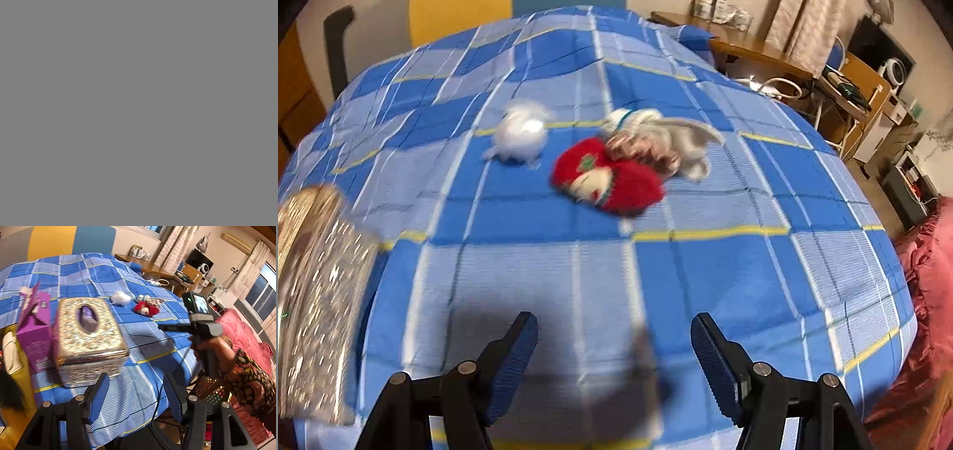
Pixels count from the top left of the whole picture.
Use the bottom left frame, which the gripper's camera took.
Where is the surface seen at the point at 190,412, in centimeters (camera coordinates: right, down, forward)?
(3.6, 5.0, 6.3)

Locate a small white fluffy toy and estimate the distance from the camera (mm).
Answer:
[120,298], 428 mm

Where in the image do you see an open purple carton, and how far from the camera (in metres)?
(35,331), 0.124 metres

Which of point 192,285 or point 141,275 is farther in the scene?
point 192,285

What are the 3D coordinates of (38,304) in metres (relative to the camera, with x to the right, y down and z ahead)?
(-0.157, -0.055, 0.134)

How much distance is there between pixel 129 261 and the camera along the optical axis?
100.6 centimetres

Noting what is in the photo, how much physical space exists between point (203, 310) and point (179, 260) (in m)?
1.68

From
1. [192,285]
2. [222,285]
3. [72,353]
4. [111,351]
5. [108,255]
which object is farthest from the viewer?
[222,285]

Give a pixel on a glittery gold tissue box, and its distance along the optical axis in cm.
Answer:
(90, 339), 16.7 cm

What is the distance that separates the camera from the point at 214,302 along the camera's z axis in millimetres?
2213

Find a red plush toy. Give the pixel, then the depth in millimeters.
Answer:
[146, 308], 460 millimeters

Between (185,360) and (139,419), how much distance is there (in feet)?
0.81

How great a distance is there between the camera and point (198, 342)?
251mm

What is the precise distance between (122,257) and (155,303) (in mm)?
964

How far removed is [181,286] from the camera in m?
1.94

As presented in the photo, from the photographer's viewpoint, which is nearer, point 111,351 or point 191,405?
point 191,405

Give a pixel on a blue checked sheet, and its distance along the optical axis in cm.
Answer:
(92, 272), 56.1 cm

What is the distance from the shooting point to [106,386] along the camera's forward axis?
10.5 cm

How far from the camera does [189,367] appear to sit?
36.8cm

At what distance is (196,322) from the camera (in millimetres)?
238

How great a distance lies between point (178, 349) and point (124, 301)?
264mm

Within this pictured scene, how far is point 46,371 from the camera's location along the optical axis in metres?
0.19
